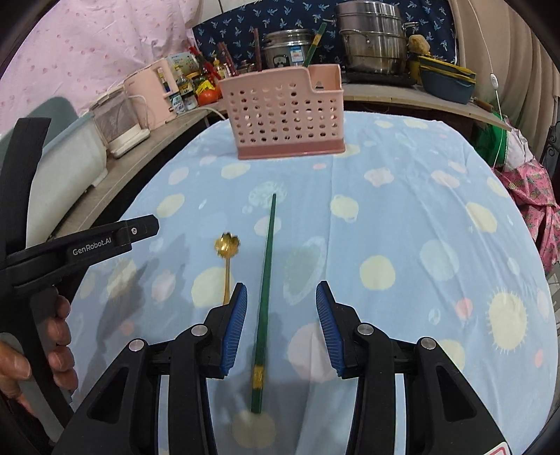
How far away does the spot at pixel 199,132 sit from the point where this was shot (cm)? 59.7 cm
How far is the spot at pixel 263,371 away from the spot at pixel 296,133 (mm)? 314 mm
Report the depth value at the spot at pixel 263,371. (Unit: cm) 14.0 cm
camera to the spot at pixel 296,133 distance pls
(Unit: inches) 12.2 in
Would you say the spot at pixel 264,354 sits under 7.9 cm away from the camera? No
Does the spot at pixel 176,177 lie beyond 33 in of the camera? No
